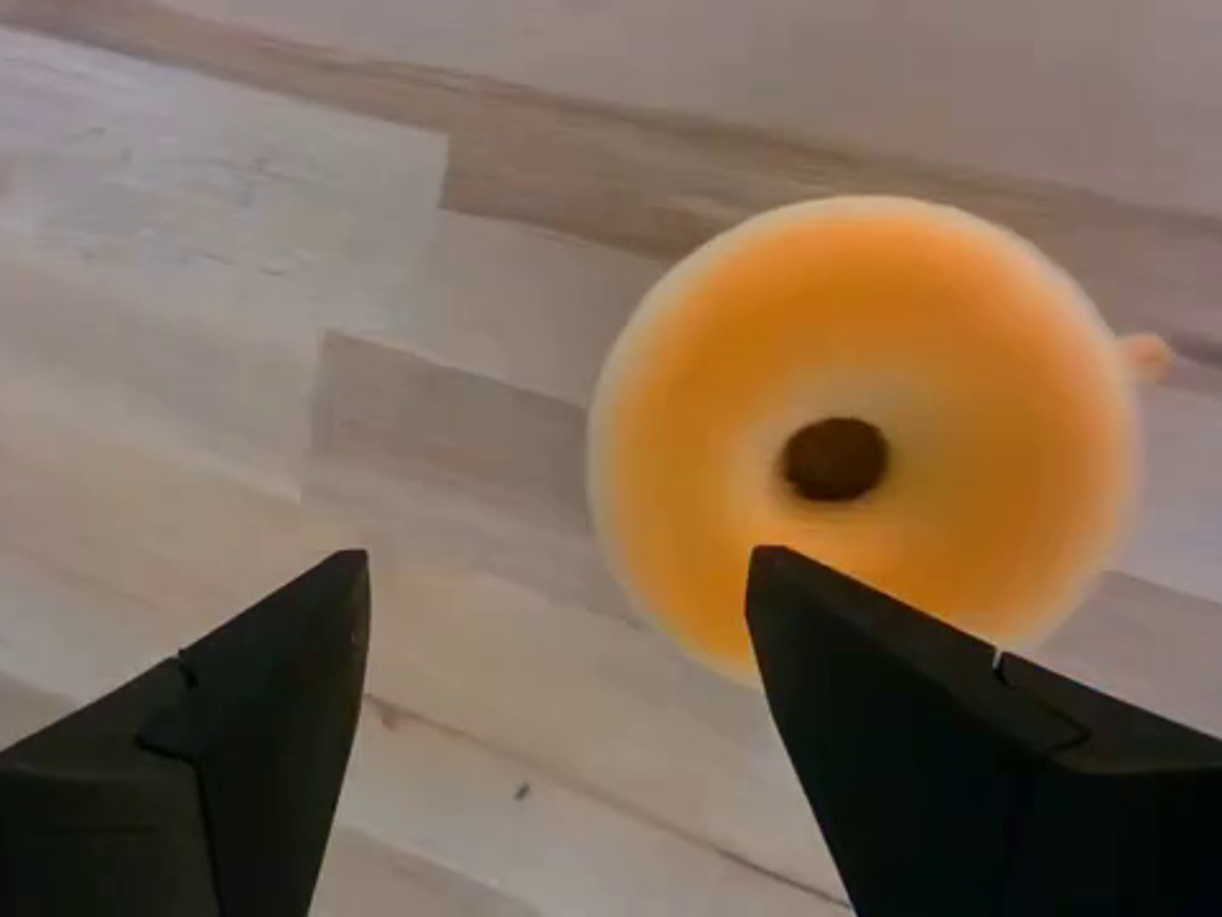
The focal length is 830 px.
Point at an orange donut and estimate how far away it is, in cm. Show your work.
Pixel: (861, 436)
Endpoints: (588, 463), (1131, 396)
Size in the image = √((1131 − 588)² + (463 − 396)²) = 547 px
Real size ≈ 8.3 cm
Depth = focal length × real size / size in the image = 830 × 8.3 / 547 = 12.6 cm
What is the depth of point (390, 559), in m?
0.20
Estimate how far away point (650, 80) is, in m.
0.14
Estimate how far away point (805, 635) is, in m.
0.09
